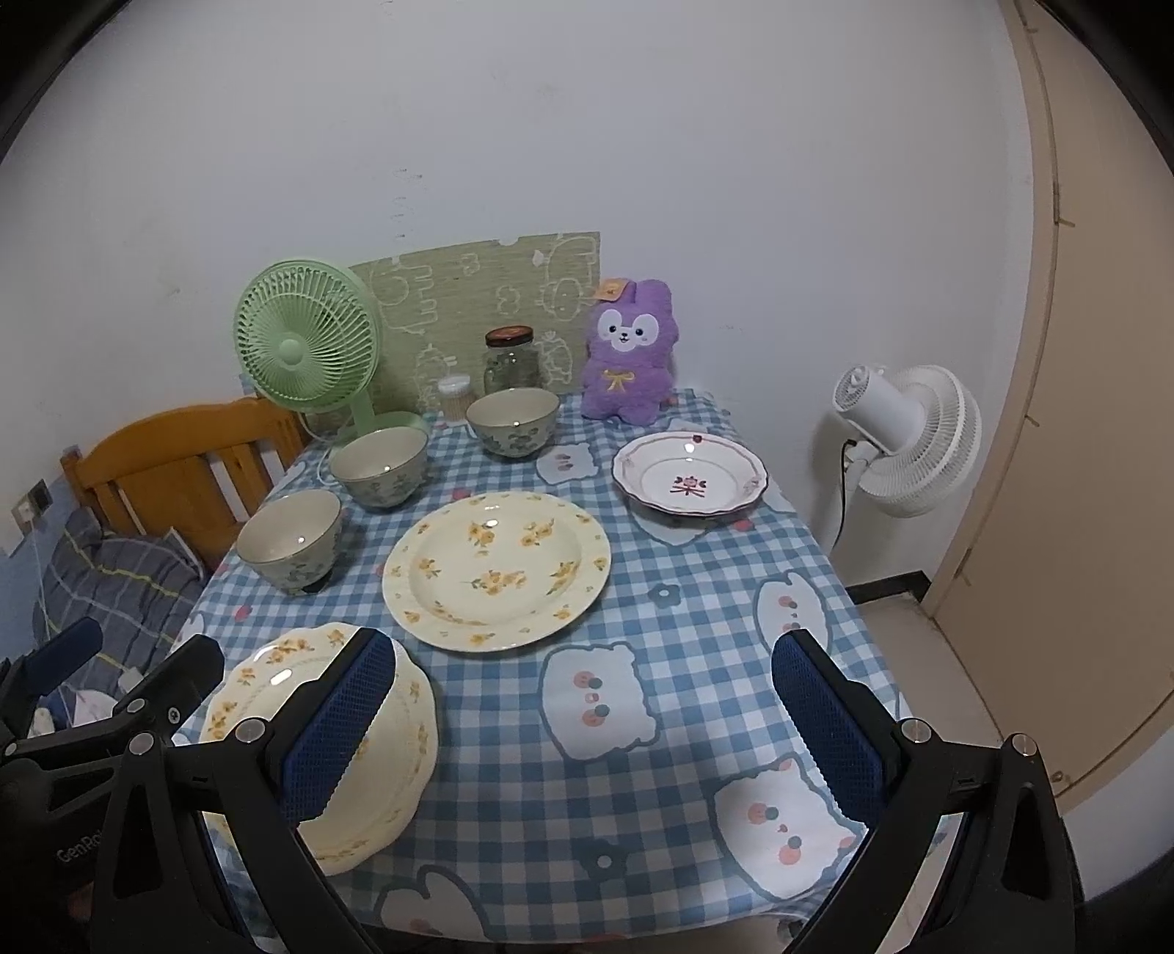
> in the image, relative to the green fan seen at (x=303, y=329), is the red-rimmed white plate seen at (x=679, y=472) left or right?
right
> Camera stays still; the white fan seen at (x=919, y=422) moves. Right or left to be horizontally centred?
left
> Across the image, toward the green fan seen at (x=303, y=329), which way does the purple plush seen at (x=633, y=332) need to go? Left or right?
left
